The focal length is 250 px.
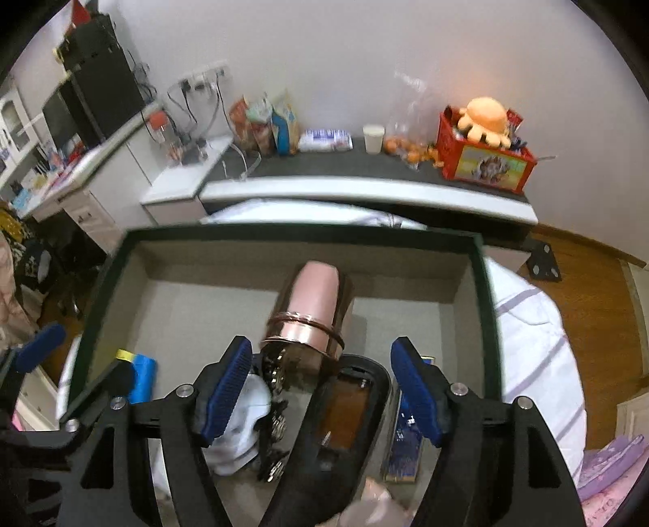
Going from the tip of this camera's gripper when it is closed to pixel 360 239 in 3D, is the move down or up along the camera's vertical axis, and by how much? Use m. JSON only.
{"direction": "up", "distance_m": 0.061}

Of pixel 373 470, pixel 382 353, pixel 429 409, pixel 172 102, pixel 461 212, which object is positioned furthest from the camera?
pixel 172 102

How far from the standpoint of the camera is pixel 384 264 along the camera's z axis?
0.550 feet

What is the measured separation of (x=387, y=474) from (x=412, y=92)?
847 mm

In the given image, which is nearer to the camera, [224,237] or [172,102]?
[224,237]

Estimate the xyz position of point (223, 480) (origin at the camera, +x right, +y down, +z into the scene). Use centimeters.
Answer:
(-6.6, 13.8, 11.9)

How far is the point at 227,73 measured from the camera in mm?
655

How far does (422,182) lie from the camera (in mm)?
698

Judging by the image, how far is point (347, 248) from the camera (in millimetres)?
163

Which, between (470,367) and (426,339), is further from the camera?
(426,339)

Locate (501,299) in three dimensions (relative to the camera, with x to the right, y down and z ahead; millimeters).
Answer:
(148, 18, 165)

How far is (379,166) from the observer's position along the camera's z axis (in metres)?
0.752

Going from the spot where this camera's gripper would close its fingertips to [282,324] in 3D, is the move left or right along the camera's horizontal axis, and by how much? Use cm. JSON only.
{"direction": "left", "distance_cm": 2.1}

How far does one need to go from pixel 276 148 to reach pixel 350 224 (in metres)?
0.846

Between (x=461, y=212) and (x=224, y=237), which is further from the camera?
(x=461, y=212)

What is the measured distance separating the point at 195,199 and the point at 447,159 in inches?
33.88

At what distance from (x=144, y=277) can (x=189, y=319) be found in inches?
2.89

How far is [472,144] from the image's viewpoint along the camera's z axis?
1.864ft

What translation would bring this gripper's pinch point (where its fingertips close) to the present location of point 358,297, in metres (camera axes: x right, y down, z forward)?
(0.027, -0.022, 0.051)

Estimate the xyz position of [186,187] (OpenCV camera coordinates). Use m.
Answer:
(-0.482, -0.327, 0.769)

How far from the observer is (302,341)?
0.413 ft

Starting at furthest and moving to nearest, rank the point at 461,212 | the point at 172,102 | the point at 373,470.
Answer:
the point at 172,102, the point at 461,212, the point at 373,470

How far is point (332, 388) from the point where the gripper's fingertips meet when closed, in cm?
2.9

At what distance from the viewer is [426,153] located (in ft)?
2.489

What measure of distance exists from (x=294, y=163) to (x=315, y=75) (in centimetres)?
34.6

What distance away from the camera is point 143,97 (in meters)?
0.658

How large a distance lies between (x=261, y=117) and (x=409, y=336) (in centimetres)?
87.3
